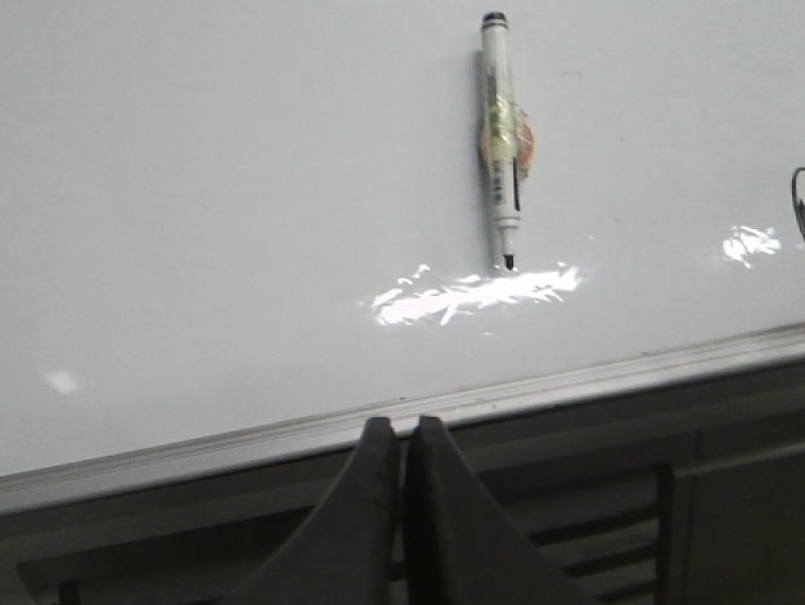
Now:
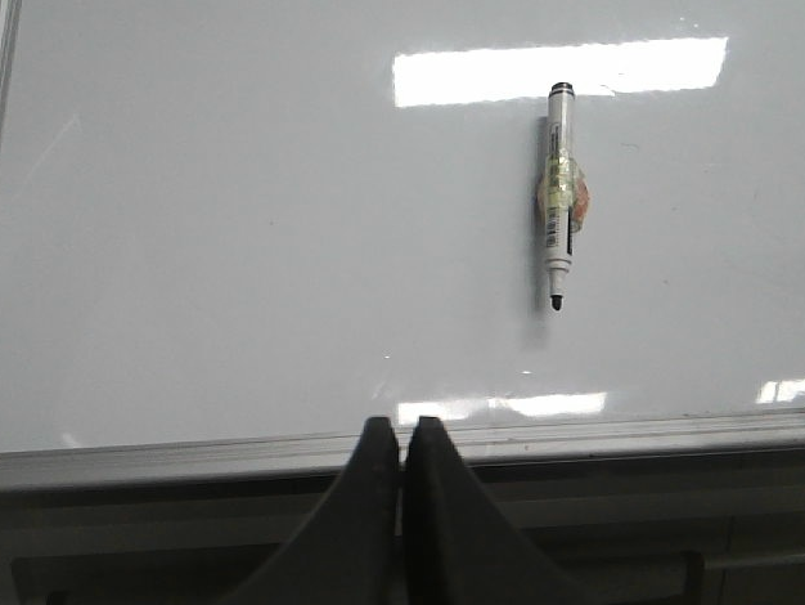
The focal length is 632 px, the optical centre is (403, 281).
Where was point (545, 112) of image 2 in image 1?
[480, 46]
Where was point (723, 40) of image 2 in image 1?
out of view
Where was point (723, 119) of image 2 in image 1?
[671, 31]
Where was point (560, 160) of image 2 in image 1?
[498, 106]
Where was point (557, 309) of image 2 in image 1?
[510, 268]
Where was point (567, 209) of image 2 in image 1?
[511, 161]
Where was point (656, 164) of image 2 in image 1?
[603, 92]
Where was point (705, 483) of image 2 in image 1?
[668, 410]
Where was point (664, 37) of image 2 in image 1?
out of view
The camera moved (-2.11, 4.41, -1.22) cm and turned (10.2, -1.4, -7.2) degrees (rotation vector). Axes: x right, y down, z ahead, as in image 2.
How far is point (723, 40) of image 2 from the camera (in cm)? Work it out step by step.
Same point in image 1: out of view, so can't triangulate
Depth ~ 41.2 cm
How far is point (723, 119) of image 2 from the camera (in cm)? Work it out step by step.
Same point in image 1: (671, 31)
Lens distortion: small
With the camera's turn undone = (671, 31) rotated by (-10.2, 1.4, 7.2) degrees = (698, 186)
Parallax in y = 186 - 119 = 67 px
Pixels from centre = 186 - 281 = -95 px
Depth = (focal length * move down - pixels from centre * move ahead) / parallax = (632 * 4.41 - (-95) * (-1.22)) / 67 = (2787.12 - 115.9) / 67 = 2671.22 / 67 = 39.9 cm
